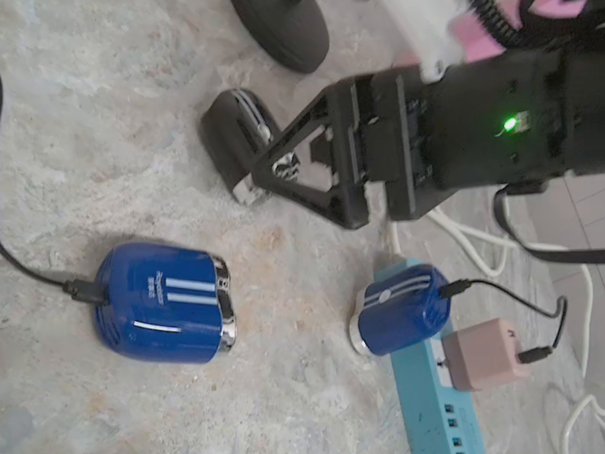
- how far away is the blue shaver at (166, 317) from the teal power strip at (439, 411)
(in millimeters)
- 231 millimeters
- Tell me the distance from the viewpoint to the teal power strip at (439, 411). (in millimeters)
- 355 millimeters
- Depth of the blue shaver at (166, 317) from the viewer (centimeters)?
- 22.9 centimeters
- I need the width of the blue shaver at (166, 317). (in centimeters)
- 6.3 centimeters
